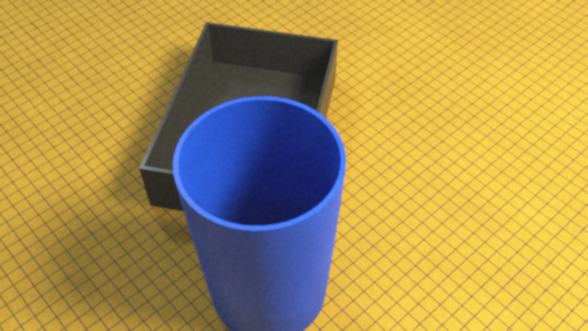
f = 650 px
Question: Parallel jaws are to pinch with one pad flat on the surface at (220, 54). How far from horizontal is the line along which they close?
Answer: 0 degrees

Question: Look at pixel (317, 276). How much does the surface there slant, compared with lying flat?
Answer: 87 degrees

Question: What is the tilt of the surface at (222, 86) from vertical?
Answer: 90 degrees

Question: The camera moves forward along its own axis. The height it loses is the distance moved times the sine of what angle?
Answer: 51 degrees

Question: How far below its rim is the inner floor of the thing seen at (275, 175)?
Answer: 14 cm

